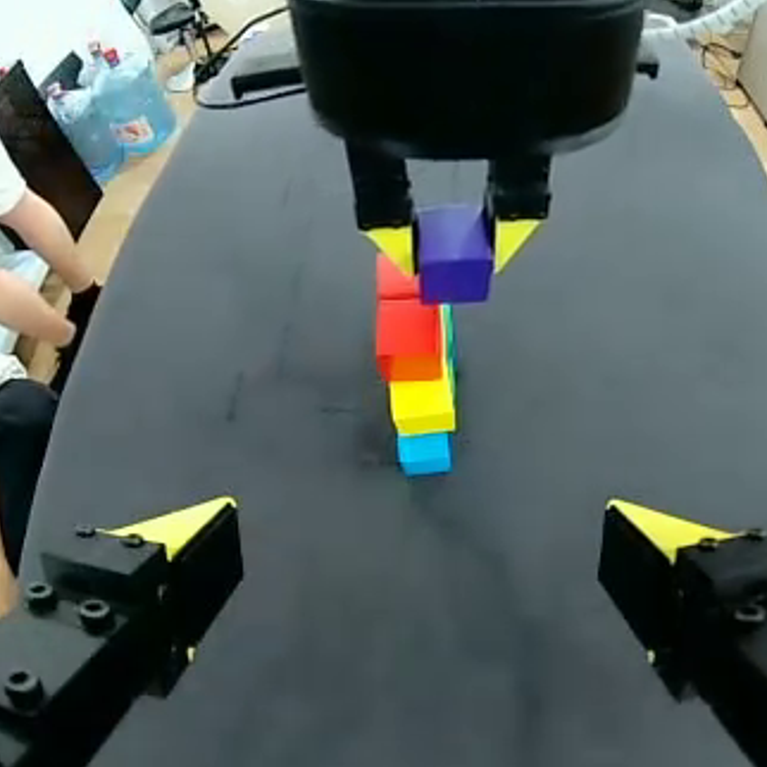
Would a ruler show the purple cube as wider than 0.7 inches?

yes

